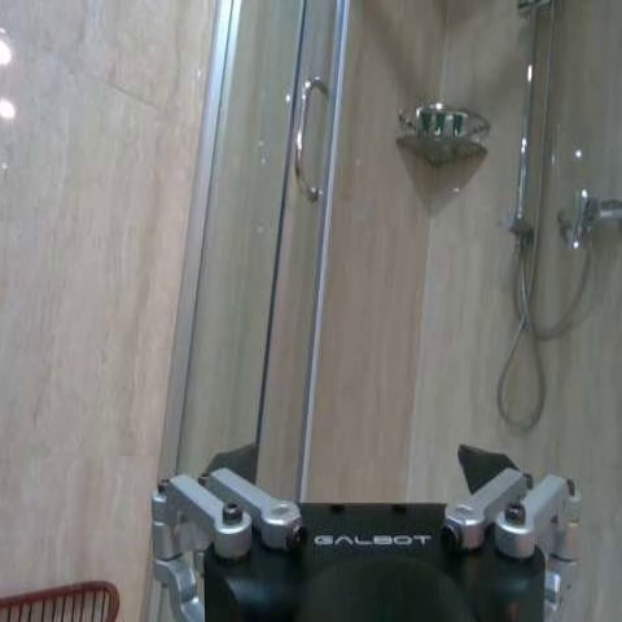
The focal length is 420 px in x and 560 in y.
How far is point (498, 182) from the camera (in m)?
1.345
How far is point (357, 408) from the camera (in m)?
1.329
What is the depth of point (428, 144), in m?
1.446
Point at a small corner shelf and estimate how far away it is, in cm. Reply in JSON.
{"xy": [442, 131], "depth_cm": 142.3}
